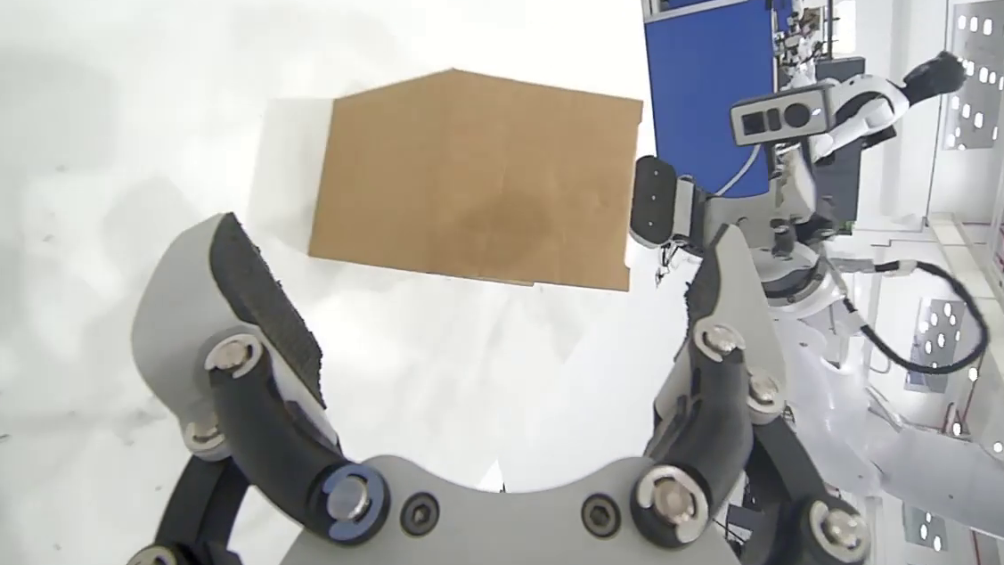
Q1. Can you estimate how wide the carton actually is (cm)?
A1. 7.7

